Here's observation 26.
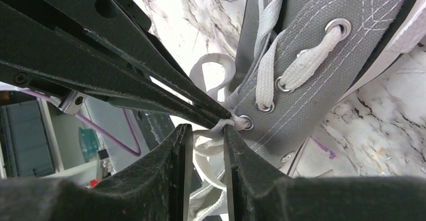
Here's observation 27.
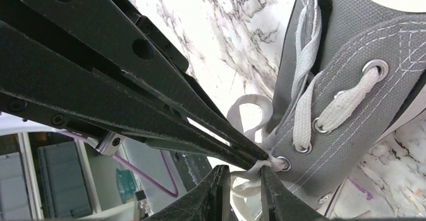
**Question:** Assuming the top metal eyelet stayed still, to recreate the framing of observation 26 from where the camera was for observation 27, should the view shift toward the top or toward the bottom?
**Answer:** Toward the bottom.

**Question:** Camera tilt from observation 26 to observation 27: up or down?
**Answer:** Up.

